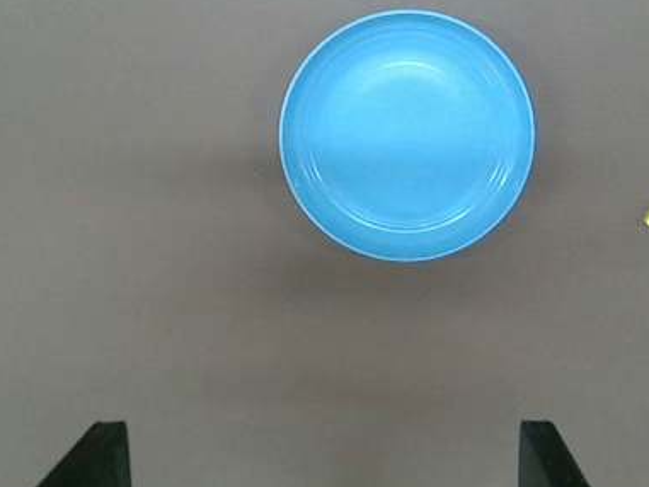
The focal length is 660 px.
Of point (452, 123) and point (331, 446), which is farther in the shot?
point (331, 446)

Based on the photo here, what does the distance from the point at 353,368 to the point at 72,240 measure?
266 mm

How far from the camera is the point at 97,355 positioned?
612mm

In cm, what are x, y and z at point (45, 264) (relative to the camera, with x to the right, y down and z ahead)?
(-24.0, 1.7, 58.9)

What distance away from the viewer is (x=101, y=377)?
619 millimetres

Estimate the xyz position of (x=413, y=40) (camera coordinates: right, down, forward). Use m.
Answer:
(0.068, -0.157, 0.494)

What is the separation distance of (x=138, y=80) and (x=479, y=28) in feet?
0.897

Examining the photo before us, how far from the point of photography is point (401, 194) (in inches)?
21.08

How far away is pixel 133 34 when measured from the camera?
1.701ft

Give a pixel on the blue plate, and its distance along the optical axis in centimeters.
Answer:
(406, 135), 52.0 centimeters

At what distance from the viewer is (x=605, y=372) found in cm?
57.3

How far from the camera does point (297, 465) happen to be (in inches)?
24.83

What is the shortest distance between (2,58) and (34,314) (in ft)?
0.727

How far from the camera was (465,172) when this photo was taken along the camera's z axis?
1.717ft

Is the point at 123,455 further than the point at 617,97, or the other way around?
the point at 617,97

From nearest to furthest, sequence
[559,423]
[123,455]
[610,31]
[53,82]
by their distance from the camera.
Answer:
[123,455] < [610,31] < [53,82] < [559,423]

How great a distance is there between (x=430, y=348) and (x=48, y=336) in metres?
0.338

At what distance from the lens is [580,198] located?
0.528 meters
